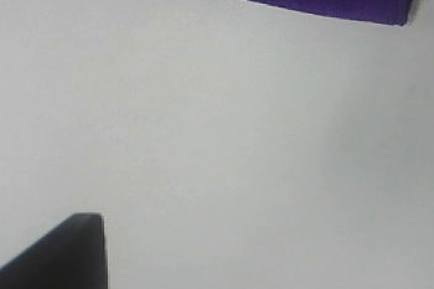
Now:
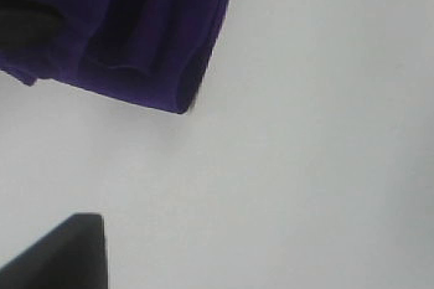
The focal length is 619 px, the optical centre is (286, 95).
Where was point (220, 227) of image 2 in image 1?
[154, 205]
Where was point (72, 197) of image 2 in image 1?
out of view
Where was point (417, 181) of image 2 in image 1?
[433, 162]
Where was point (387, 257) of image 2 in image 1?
[381, 260]
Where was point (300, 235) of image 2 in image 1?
[264, 222]
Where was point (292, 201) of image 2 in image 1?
[254, 177]
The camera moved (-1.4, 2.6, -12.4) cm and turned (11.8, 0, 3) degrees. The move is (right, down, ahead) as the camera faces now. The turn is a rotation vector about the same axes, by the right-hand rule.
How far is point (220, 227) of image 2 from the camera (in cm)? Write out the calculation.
Match in image 1: (154, 205)
Lens distortion: small
Without the rotation = (154, 205) rotated by (-11.8, 0, -3) degrees = (156, 351)
Shift in y = 351 - 227 = 124 px
Pixels from centre = 351 - 95 = 256 px
Depth = (focal length × move down - pixels from centre × move ahead) / shift = (619 × 2.6 - 256 × (-12.4)) / 124 = (1609.4 - (-3174.4)) / 124 = 4783.8 / 124 = 38.6 cm
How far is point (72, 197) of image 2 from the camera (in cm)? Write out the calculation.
Match in image 1: out of view, so can't triangulate
Estimated depth ≈ 40.2 cm
